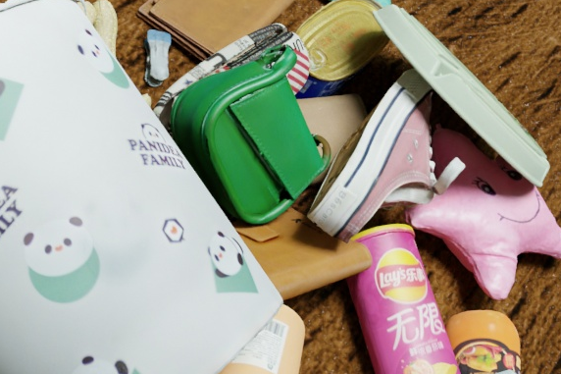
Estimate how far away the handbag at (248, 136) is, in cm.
75.9
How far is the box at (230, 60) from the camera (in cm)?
80.5
